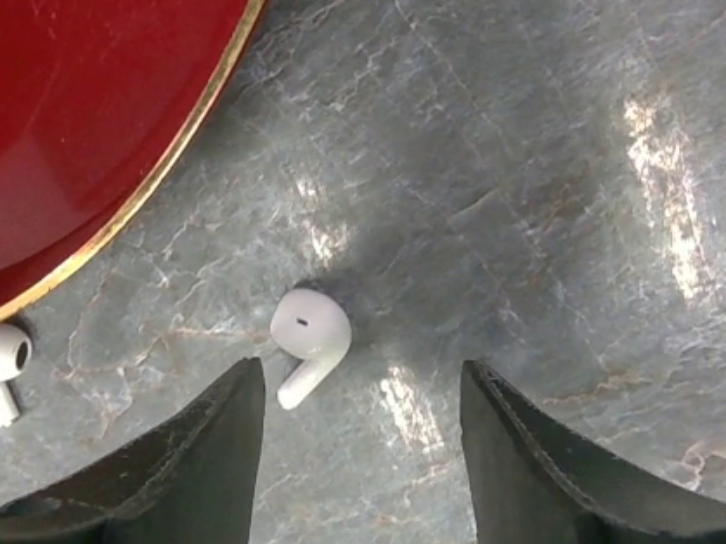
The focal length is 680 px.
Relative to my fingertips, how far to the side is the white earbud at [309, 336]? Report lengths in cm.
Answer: Left: 1.2 cm
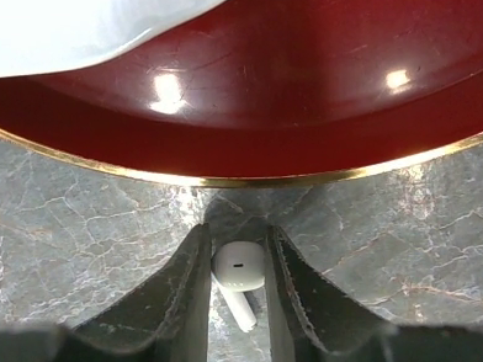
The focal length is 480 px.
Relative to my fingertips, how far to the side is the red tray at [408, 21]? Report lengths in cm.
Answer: Right: 4.6 cm
